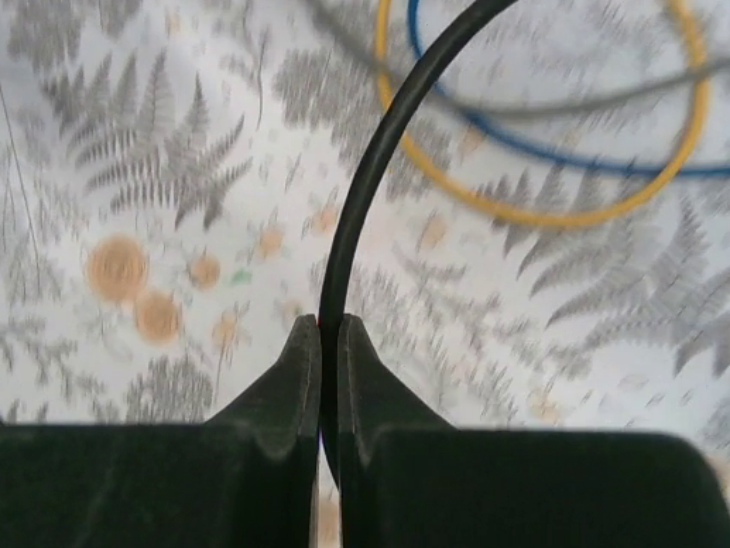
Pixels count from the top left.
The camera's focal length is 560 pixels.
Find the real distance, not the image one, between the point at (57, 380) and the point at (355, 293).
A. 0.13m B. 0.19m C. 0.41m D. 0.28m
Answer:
B. 0.19m
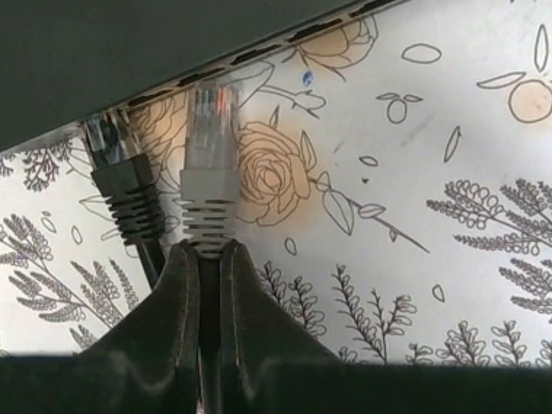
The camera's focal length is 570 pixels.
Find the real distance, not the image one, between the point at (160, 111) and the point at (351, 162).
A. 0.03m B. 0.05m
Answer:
B. 0.05m
